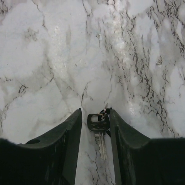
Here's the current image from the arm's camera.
Checking: how far is the black-headed key @ (99, 125) from my camera right now in mm? Leave out the unit.
161
Estimate depth: the point at (183, 70). (in mm) Leave out the unit.
150
Camera-to-point at (98, 73) range in mm? Leave out the unit.
161
how far apart the point at (176, 14) and the black-headed key @ (99, 125)
(in mm) Leave out the unit.
139
Report the depth value at the point at (44, 27). (in mm) Leave out the unit.
166
How far is the point at (44, 27) located from the point at (98, 73) in mm? Leave out the unit.
77
How far away does the point at (38, 58) sit from the point where this was shot in mm? Leave out the unit.
169
